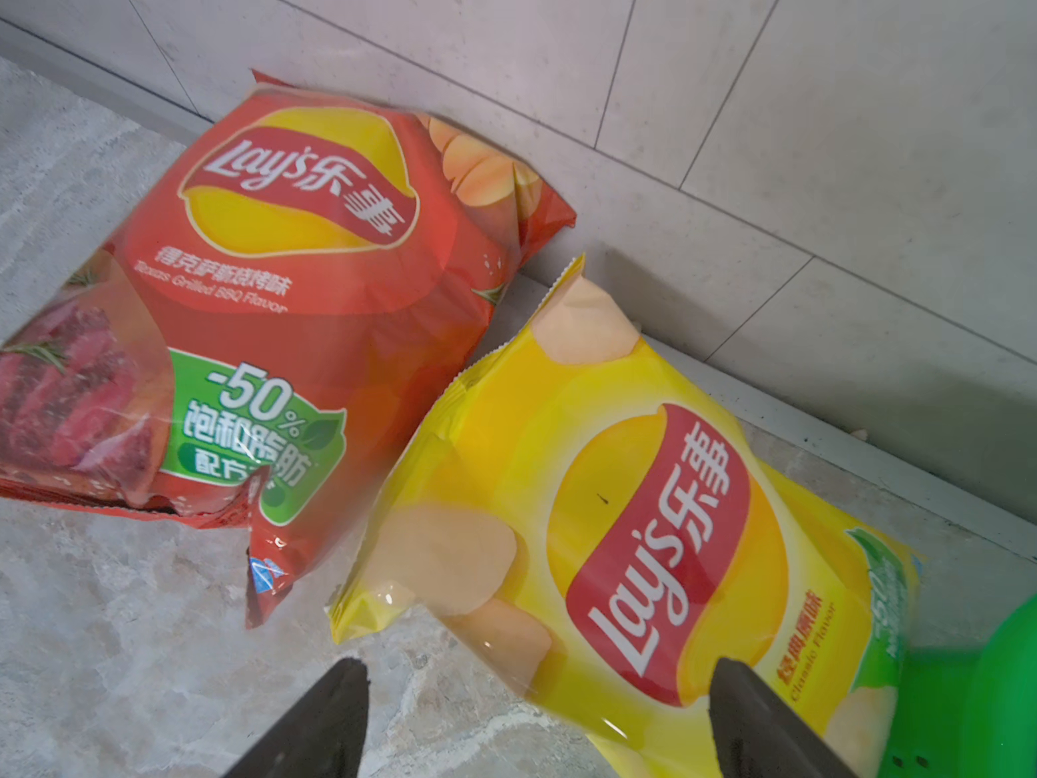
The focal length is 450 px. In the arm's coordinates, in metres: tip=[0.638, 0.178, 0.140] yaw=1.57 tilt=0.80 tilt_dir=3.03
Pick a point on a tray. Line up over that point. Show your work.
Tray: pixel (1026, 644)
Spot straight below the gripper: (530, 654)
Error right in the image ≈ 0.140 m
Error up in the image ≈ 0.003 m
Image right, in the arm's axes = (cos(yaw), sin(yaw)) = (cos(1.57), sin(1.57)) = (0.001, 1.000)
Image up, in the arm's axes = (-sin(yaw), cos(yaw)) = (-1.000, 0.001)
Move = error right × image right + error up × image up = 0.140 × (0.001, 1.000) + 0.003 × (-1.000, 0.001) = (-0.003, 0.140) m
Goal = tip + move = (0.638, 0.178) + (-0.003, 0.140) = (0.635, 0.318) m
Distance to move = √((-0.003)² + 0.140²) = 0.140 m
Lined up to begin with (within 0.02 m)? 0.140 ≥ 0.02, so no
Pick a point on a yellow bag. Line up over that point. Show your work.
Yellow bag: pixel (609, 527)
Spot straight below the gripper: (530, 654)
Error right in the image ≈ 0.023 m
Error up in the image ≈ 0.032 m
Image right, in the arm's axes = (cos(yaw), sin(yaw)) = (cos(1.57), sin(1.57)) = (0.001, 1.000)
Image up, in the arm's axes = (-sin(yaw), cos(yaw)) = (-1.000, 0.001)
Move = error right × image right + error up × image up = 0.023 × (0.001, 1.000) + 0.032 × (-1.000, 0.001) = (-0.032, 0.023) m
Goal = tip + move = (0.638, 0.178) + (-0.032, 0.023) = (0.606, 0.201) m
Distance to move = √((-0.032)² + 0.023²) = 0.039 m
Lined up to begin with (within 0.02 m)? 0.039 ≥ 0.02, so no
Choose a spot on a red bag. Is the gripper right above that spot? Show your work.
Red bag: pixel (280, 291)
Spot straight below the gripper: (530, 654)
Error right in the image ≈ -0.081 m
Error up in the image ≈ 0.097 m
Image right, in the arm's axes = (cos(yaw), sin(yaw)) = (cos(1.57), sin(1.57)) = (0.001, 1.000)
Image up, in the arm's axes = (-sin(yaw), cos(yaw)) = (-1.000, 0.001)
Move = error right × image right + error up × image up = -0.081 × (0.001, 1.000) + 0.097 × (-1.000, 0.001) = (-0.097, -0.081) m
Goal = tip + move = (0.638, 0.178) + (-0.097, -0.081) = (0.541, 0.097) m
Distance to move = √((-0.097)² + (-0.081)²) = 0.126 m
Lined up (within 0.02 m)? 0.126 ≥ 0.02, so no
